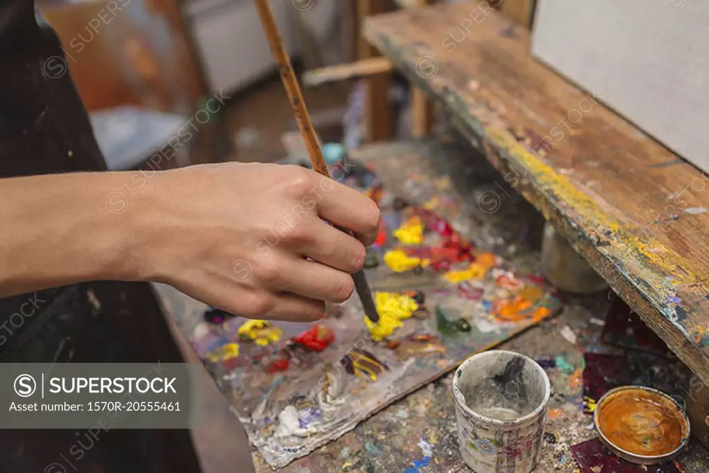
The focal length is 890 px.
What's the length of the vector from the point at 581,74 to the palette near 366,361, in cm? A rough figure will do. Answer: About 34 cm
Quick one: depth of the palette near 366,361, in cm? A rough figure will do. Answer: About 76 cm
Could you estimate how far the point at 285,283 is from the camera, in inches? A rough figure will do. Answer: About 24 in
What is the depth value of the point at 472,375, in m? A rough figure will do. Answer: About 0.69 m
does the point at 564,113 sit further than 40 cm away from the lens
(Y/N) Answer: Y
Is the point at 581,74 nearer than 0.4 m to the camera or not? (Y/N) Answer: N
